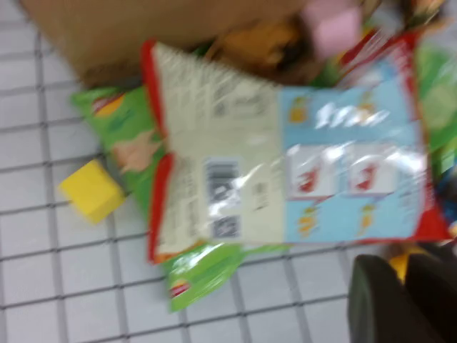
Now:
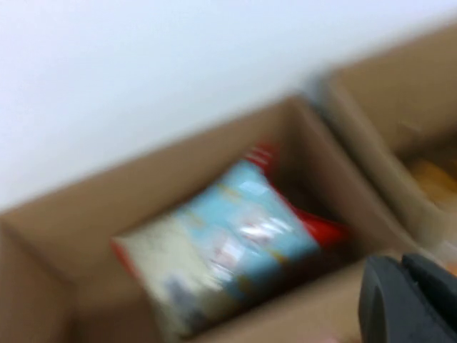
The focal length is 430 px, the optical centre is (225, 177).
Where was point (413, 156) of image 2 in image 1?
out of view
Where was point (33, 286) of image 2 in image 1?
out of view
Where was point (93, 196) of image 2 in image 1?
out of view
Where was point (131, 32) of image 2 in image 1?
out of view
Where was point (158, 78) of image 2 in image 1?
out of view
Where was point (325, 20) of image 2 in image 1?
out of view
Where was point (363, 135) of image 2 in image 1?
out of view
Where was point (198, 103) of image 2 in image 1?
out of view
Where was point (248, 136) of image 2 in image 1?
out of view
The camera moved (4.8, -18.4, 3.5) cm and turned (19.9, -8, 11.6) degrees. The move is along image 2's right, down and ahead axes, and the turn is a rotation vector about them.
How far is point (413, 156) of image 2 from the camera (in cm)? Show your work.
In image 1: out of view, so can't triangulate
Depth by eye ≈ 48.7 cm
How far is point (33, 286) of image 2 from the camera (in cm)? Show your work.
In image 1: out of view, so can't triangulate
Depth by eye ≈ 43.9 cm
